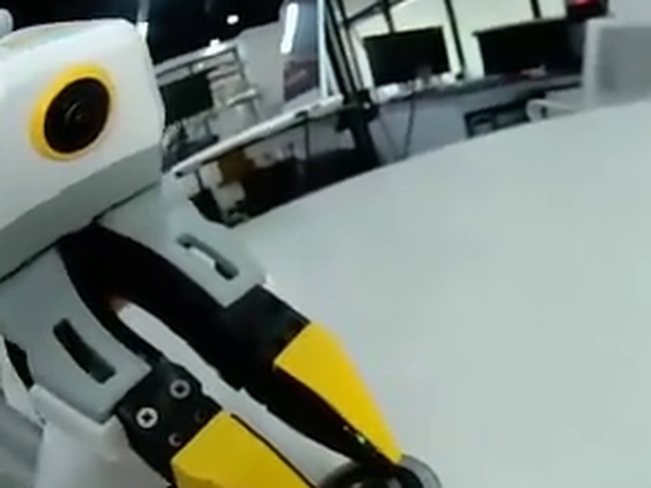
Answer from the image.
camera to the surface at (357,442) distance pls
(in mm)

Roughly 128 millimeters

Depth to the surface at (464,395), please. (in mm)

Roughly 176 millimeters

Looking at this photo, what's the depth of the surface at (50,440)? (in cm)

Roughly 25 centimeters

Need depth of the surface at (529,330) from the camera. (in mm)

Roughly 203 millimeters

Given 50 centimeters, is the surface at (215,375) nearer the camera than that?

Yes

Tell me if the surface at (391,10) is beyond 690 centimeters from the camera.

No

